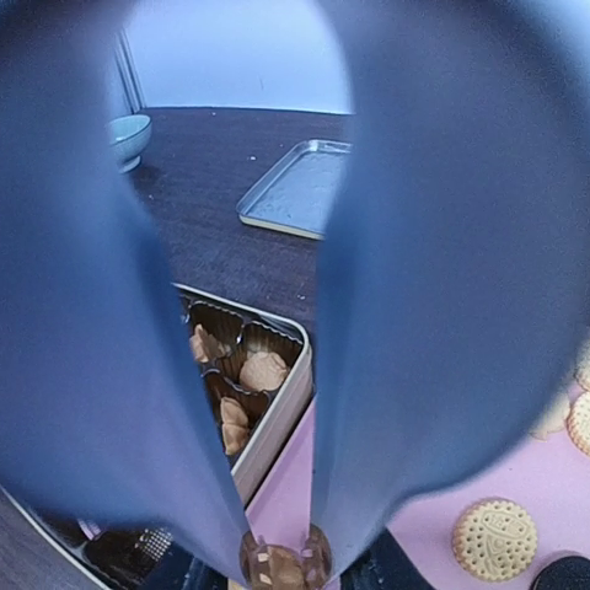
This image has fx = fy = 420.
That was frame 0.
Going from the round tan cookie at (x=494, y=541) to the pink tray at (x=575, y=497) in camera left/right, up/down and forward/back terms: 65 mm right, 9 mm up and 11 mm forward.
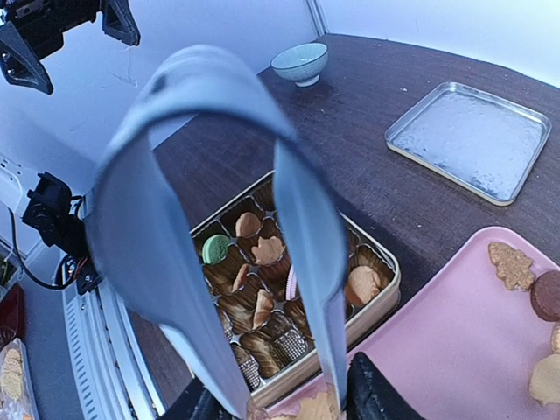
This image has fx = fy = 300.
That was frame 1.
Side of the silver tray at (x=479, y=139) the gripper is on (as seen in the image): left
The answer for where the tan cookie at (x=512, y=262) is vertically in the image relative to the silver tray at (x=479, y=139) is down.
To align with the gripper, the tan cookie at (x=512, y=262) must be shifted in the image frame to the left.
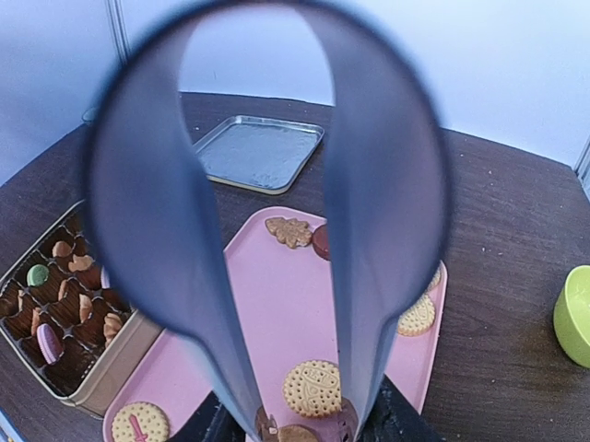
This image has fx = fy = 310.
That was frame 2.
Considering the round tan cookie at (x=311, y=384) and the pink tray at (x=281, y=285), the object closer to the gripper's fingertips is the round tan cookie.
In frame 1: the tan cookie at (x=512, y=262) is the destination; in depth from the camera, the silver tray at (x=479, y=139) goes closer
